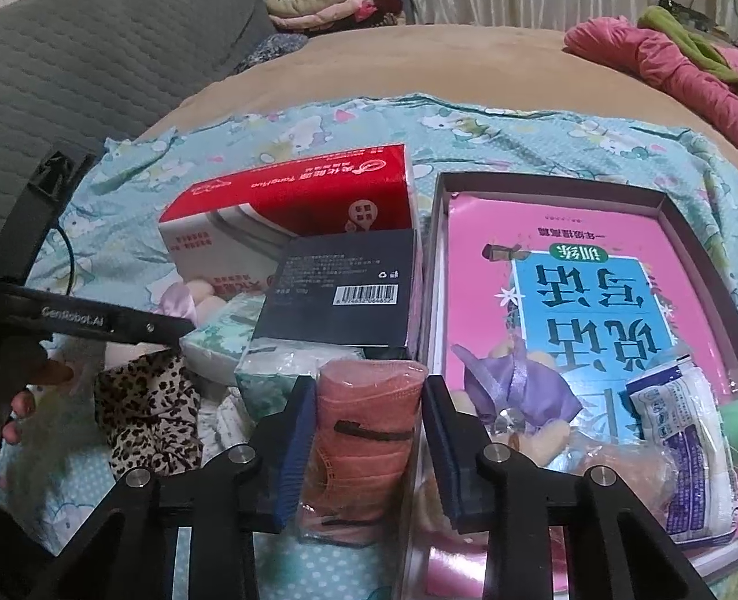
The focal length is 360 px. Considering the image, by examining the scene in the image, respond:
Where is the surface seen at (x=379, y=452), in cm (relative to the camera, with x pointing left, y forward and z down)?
(-0.4, 11.9, 5.4)

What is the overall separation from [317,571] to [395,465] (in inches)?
2.96

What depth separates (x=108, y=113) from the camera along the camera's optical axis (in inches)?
23.98

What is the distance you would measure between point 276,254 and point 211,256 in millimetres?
48

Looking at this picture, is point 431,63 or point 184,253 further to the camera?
point 431,63

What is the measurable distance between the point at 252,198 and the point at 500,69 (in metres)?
0.69

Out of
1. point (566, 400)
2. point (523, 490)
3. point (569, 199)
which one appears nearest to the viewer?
point (523, 490)

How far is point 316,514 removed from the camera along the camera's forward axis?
126 mm

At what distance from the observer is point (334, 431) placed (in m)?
0.12

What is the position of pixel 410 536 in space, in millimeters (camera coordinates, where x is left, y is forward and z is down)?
(-17, 124, 98)

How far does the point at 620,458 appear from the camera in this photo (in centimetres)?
10.9

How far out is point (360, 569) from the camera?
131 mm

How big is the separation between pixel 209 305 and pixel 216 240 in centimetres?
4.4

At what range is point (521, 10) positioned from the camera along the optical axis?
175.2 centimetres

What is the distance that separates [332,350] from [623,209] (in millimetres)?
284

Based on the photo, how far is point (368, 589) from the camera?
122mm

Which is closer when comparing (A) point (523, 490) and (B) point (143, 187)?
(A) point (523, 490)

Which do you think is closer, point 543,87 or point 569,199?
point 569,199

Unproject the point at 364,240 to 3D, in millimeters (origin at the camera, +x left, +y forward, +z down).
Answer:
(2, 184, -31)

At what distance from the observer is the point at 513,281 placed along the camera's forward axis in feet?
0.74

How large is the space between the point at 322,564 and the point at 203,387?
0.12 meters

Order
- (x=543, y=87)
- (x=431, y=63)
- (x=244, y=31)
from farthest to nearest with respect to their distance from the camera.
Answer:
(x=244, y=31) > (x=431, y=63) > (x=543, y=87)

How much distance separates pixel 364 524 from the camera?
0.416 ft
